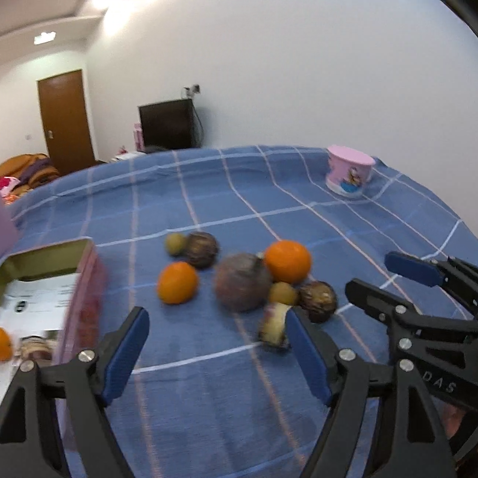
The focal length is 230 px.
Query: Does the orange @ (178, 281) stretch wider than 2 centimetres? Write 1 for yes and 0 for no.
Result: 1
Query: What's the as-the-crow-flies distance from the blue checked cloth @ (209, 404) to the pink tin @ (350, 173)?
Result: 42.0 centimetres.
